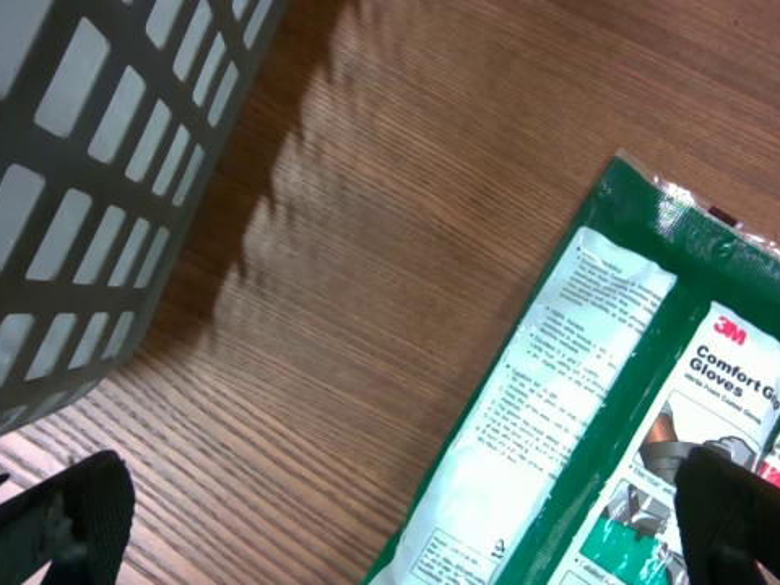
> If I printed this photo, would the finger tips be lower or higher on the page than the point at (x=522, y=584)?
higher
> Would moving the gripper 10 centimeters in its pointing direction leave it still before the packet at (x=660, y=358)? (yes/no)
yes
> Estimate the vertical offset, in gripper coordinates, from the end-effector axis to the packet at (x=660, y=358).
down by 6 centimeters
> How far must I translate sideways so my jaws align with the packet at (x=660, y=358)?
right by 12 centimeters
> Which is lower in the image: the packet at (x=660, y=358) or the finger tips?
the finger tips
